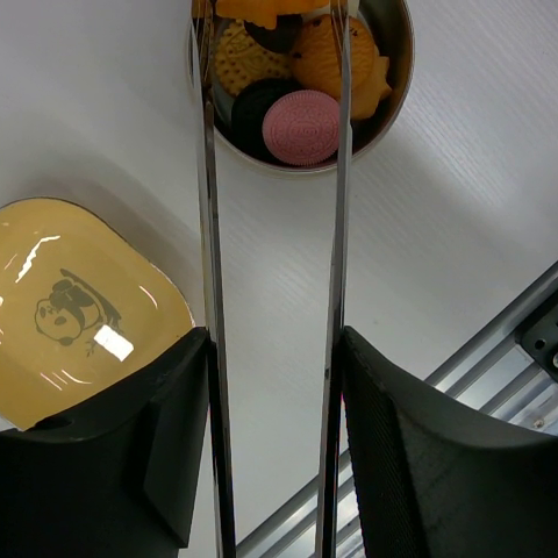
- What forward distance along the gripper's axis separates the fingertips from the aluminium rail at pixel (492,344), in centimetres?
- 9.1 cm
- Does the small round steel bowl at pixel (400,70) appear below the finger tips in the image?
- no
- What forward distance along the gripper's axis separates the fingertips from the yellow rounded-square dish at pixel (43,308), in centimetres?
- 9.4 cm
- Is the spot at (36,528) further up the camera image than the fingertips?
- no
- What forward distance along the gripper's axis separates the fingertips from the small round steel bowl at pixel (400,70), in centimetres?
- 15.2 cm
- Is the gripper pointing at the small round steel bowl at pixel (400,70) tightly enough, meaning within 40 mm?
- no
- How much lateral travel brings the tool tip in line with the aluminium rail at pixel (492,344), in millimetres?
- right by 156 mm
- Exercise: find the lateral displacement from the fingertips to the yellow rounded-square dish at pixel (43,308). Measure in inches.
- left by 5.9 in
